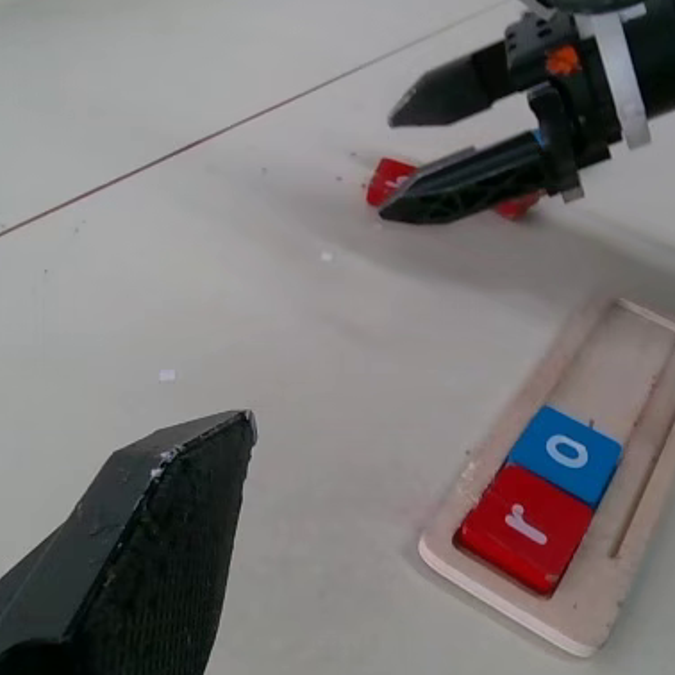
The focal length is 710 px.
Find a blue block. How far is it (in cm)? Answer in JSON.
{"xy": [559, 447], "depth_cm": 23.0}
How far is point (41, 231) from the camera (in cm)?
26.0
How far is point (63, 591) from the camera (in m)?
0.06
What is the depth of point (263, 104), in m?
0.36
